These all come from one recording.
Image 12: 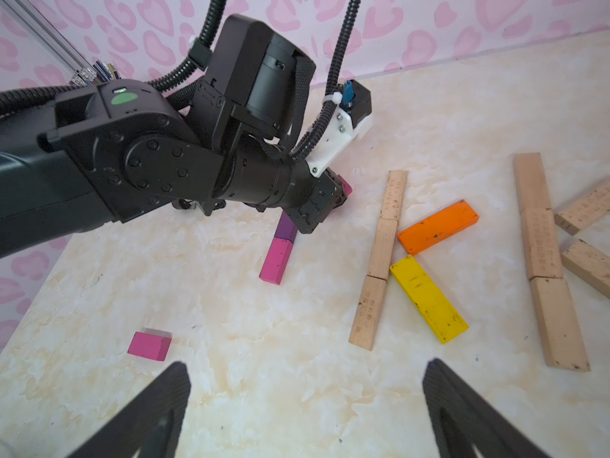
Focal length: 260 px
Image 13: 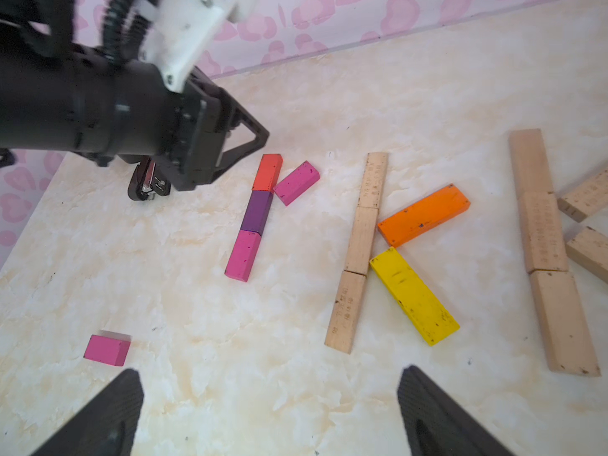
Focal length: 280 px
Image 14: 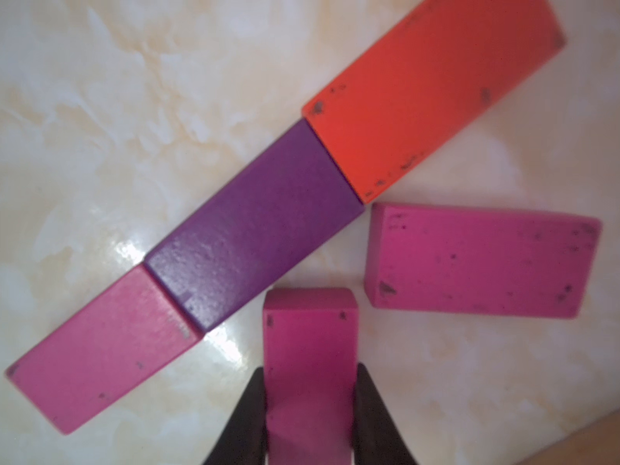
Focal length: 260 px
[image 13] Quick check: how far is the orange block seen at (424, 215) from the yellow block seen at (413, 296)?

8.5cm

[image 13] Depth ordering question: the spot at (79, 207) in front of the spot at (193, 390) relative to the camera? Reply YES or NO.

NO

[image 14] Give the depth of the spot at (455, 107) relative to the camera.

6.8cm

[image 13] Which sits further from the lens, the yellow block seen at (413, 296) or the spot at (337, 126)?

the spot at (337, 126)

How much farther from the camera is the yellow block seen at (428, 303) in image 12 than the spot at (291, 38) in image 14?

20.3cm

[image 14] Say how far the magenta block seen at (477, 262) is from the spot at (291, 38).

8.1cm

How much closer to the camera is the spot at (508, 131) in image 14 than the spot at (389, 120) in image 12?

35.3cm

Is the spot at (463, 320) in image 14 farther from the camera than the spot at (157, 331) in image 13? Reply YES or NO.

NO

